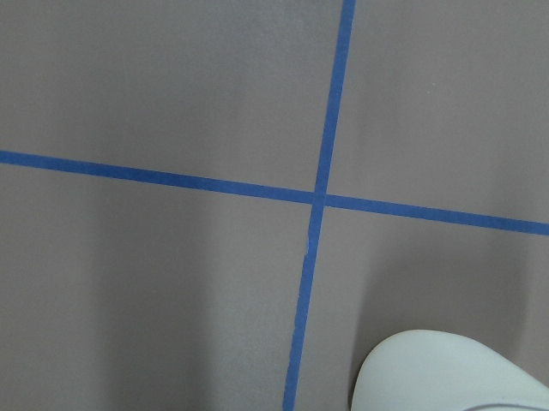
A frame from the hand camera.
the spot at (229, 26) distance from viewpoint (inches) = 12.1
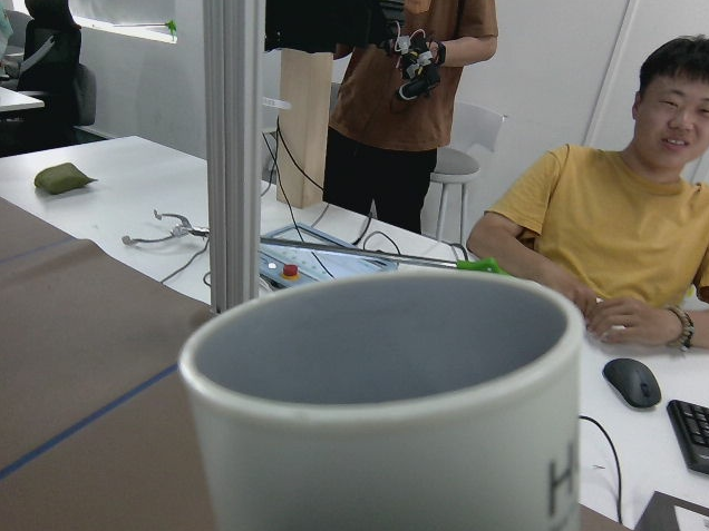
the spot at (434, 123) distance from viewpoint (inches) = 63.9
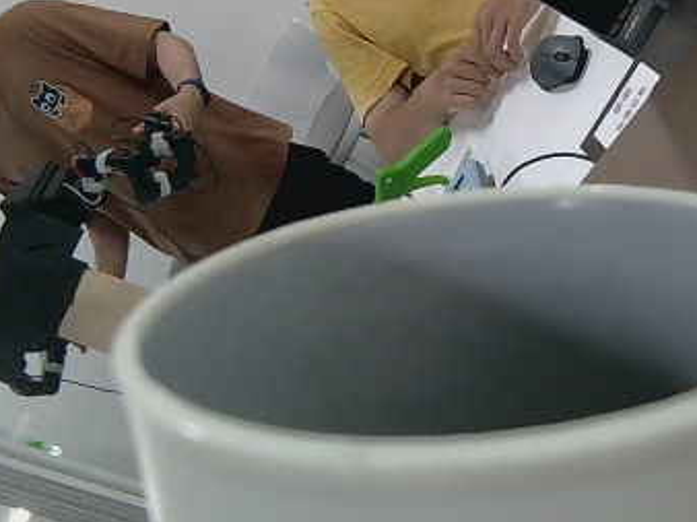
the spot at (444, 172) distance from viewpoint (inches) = 55.1
